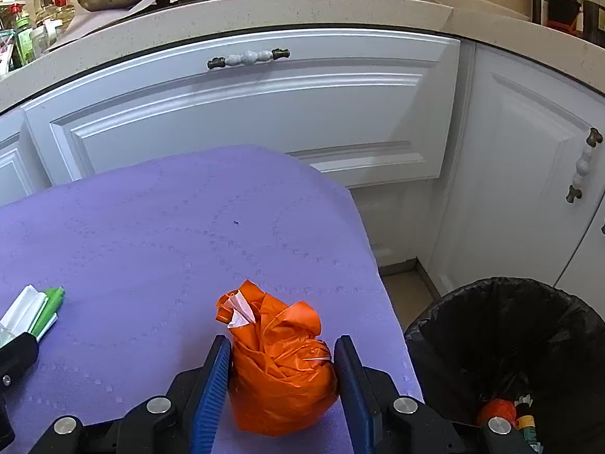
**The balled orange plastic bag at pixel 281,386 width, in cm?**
Around 3.3 centimeters across.

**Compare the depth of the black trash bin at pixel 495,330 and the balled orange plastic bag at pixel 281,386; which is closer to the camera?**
the balled orange plastic bag

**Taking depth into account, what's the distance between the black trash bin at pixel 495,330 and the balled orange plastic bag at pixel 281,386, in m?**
Approximately 0.289 meters.

